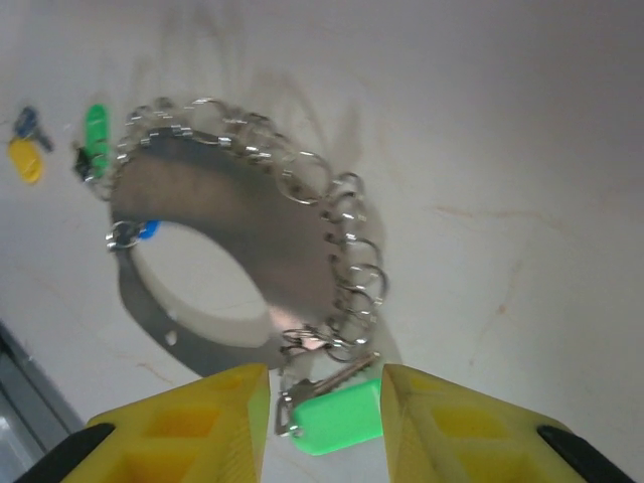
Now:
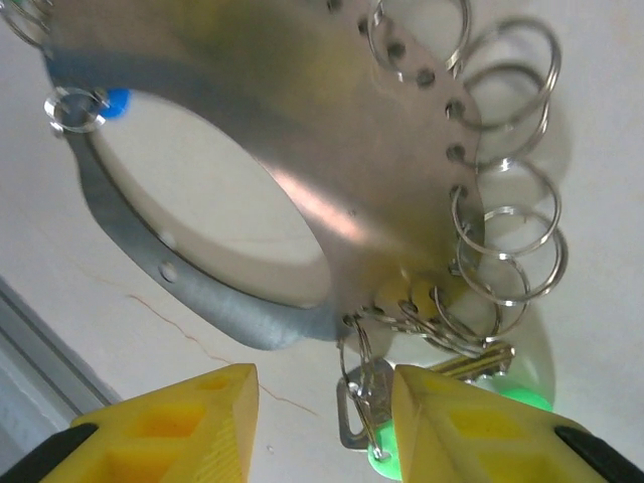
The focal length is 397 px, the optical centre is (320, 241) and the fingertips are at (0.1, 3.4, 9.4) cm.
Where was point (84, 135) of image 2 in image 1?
[126, 249]
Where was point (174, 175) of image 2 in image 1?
[180, 270]
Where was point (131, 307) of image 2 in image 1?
[139, 373]
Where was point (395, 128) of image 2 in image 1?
[299, 228]
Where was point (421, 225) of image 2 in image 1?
[316, 281]
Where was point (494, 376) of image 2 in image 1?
[364, 371]
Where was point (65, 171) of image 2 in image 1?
[108, 278]
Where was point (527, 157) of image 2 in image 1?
[364, 236]
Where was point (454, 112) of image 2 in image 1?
[325, 216]
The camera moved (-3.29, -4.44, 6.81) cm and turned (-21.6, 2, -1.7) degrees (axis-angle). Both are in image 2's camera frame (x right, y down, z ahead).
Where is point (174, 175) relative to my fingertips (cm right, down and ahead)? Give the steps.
Same point in image 1: (180, 270)
Lens distortion: small
With the camera's turn undone = (180, 270) rotated by (21.6, -2, 1.7) degrees = (158, 111)
Parallax in y = 111 - 175 = -64 px
Pixels from centre = 111 - 241 = -130 px
Depth = (focal length · move down - pixels from centre · move ahead) / parallax = (397 · (-4.44) - (-130) · 6.81) / (-64) = (-1762.68 - (-885.3)) / (-64) = -877.38 / (-64) = 13.7 cm
Right of the camera = (x - centre x) · depth / focal length = (174 - 320) · 13.7 / 397 = -5.0 cm
Down from the camera = (y - centre y) · depth / focal length = (175 - 241) · 13.7 / 397 = -2.3 cm
From the fingertips = (right, down, depth) - fingertips = (-5.0, -2.3, 13.7) - (0.1, 3.4, 9.4) = (-5.1, -5.7, 4.3) cm
Would closing now pinch that exact spot? no
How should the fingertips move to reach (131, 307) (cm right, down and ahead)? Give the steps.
Same point in image 1: (139, 373)
Lens distortion: small
With the camera's turn undone = (139, 373) rotated by (21.6, -2, 1.7) degrees = (130, 214)
Parallax in y = 214 - 307 = -93 px
Pixels from centre = 214 - 241 = -27 px
Depth = (focal length · move down - pixels from centre · move ahead) / parallax = (397 · (-4.44) - (-27) · 6.81) / (-93) = (-1762.68 - (-183.87)) / (-93) = -1578.81 / (-93) = 17.0 cm
Right of the camera = (x - centre x) · depth / focal length = (131 - 320) · 17.0 / 397 = -8.1 cm
Down from the camera = (y - centre y) · depth / focal length = (307 - 241) · 17.0 / 397 = 2.8 cm
From the fingertips = (right, down, depth) - fingertips = (-8.1, 2.8, 17.0) - (0.1, 3.4, 9.4) = (-8.2, -0.6, 7.6) cm
Would closing now pinch that exact spot? no
